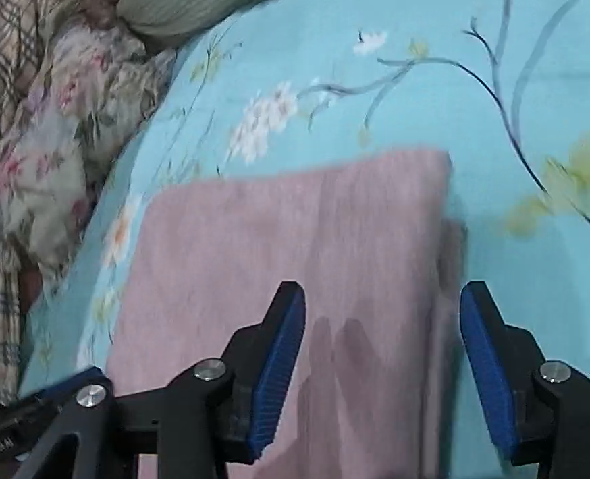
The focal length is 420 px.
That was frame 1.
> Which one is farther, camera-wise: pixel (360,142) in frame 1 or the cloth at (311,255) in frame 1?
Pixel (360,142) in frame 1.
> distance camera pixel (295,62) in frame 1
About 30.5 centimetres.
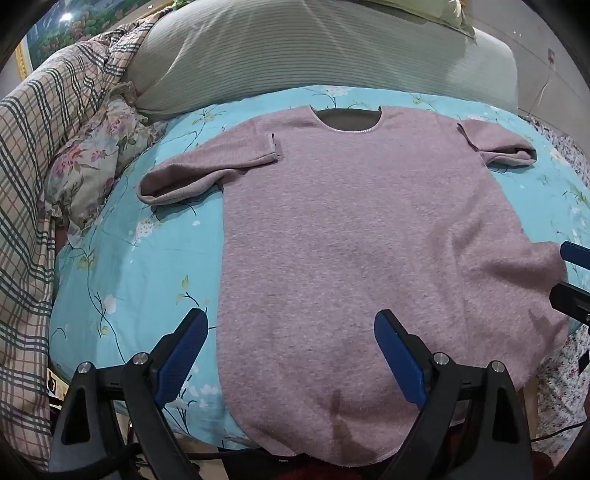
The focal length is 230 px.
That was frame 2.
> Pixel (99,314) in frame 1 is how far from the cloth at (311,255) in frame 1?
About 32.7 centimetres.
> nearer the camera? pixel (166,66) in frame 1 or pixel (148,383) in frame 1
Pixel (148,383) in frame 1.
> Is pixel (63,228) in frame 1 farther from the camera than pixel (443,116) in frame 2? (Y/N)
Y.
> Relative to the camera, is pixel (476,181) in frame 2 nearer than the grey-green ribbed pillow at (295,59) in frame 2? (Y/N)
Y.
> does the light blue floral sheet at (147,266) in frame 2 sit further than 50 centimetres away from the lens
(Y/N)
N.
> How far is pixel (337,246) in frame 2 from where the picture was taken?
About 24.6 centimetres.
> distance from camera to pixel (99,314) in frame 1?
About 40.1 centimetres.
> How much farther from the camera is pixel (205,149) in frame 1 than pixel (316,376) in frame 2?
18.0 centimetres.
